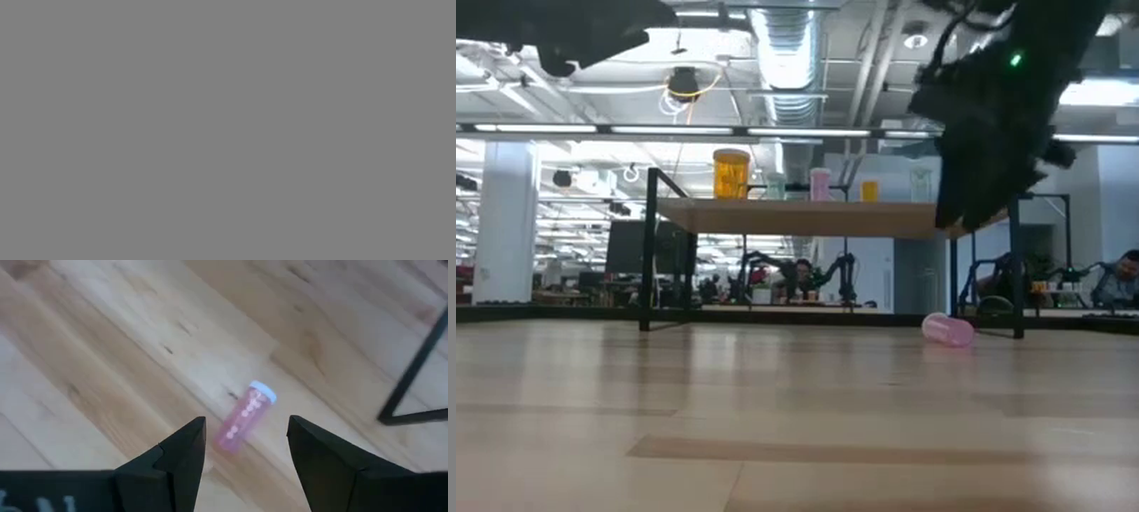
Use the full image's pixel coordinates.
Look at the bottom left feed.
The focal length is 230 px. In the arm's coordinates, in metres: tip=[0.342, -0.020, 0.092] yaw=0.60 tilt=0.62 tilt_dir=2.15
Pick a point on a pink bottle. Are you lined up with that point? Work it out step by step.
Pink bottle: pixel (244, 415)
Going straight down, the gripper lands at: (237, 435)
Error right in the picture ≈ 0.006 m
Error up in the picture ≈ 0.018 m
Picture right, in the arm's axes = (cos(yaw), sin(yaw)) = (cos(0.60), sin(0.60)) = (0.825, 0.565)
Picture up, in the arm's axes = (-sin(yaw), cos(yaw)) = (-0.565, 0.825)
Move = error right * picture right + error up * picture up = 0.006 * (0.825, 0.565) + 0.018 * (-0.565, 0.825) = (-0.005, 0.018) m
Goal = tip + move = (0.342, -0.020) + (-0.005, 0.018) = (0.337, -0.002) m
Length of the move = sqrt((-0.005)^2 + 0.018^2) = 0.019 m
Lined up (within 0.02 m)? 0.019 < 0.02, so yes
